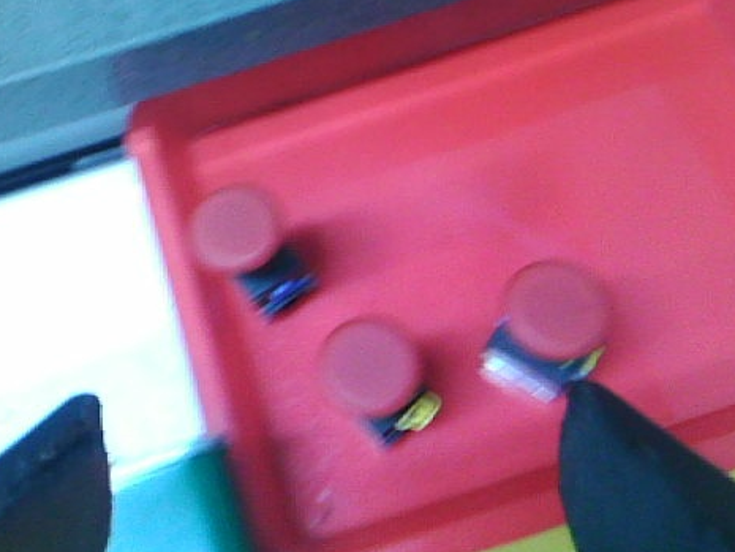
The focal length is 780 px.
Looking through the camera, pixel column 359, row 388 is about 28.2 cm away.
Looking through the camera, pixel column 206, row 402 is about 33.1 cm away.
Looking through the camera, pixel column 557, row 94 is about 40.4 cm away.
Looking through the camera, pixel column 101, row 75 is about 32.9 cm away.
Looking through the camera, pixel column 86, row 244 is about 39.3 cm away.
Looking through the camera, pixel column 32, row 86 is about 32.1 cm away.
